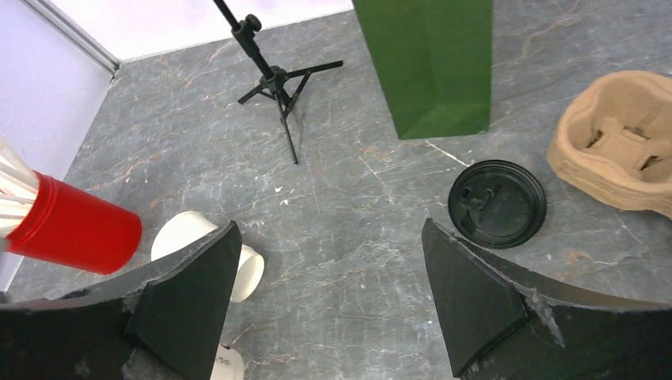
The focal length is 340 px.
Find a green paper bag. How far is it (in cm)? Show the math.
Pixel: (428, 36)
Edges: (376, 69), (490, 69)
Apparent size = 490 - 376 = 114 px
Physical size ≈ 11.0 cm
Distance from the camera = focal length × physical size / apparent size = 340 × 11.0 / 114 = 32.8 cm
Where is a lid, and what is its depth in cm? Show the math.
Pixel: (495, 198)
Edges: (496, 160), (496, 248)
Apparent size = 248 - 160 = 88 px
Physical size ≈ 9.2 cm
Distance from the camera = focal length × physical size / apparent size = 340 × 9.2 / 88 = 35.5 cm
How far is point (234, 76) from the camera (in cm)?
63.3
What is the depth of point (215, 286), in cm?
11.9
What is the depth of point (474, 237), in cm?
35.0
